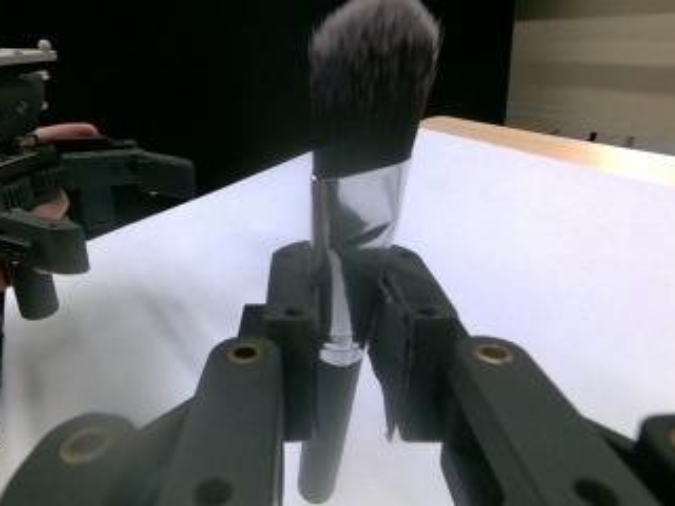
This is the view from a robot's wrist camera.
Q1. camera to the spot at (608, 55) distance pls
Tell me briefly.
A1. It's about 137.8 centimetres away.

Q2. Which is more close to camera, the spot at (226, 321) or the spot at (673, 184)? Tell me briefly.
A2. I'd say the spot at (226, 321).

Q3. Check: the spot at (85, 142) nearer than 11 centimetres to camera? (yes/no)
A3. No

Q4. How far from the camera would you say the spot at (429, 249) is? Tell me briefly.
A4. 36.1 centimetres, roughly.

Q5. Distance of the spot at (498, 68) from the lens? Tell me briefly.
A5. Its depth is about 127.3 centimetres.

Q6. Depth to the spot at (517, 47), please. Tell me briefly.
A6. 156.8 centimetres, roughly.

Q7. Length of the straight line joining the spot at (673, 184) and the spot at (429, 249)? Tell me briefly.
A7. It's about 23.7 centimetres.

